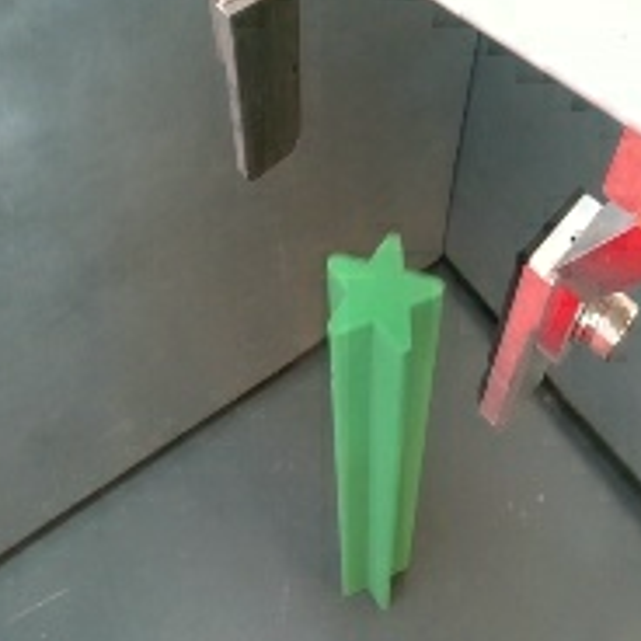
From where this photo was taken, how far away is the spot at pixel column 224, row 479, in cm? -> Approx. 30 centimeters.
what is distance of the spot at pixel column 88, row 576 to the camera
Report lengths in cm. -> Approx. 28 centimeters.
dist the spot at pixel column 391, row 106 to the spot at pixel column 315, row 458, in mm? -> Approx. 167 millimeters.
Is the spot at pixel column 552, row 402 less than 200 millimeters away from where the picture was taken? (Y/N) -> N.
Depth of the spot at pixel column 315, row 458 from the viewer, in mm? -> Approx. 305 millimeters.
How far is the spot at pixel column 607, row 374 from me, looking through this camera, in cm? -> Approx. 29 centimeters.
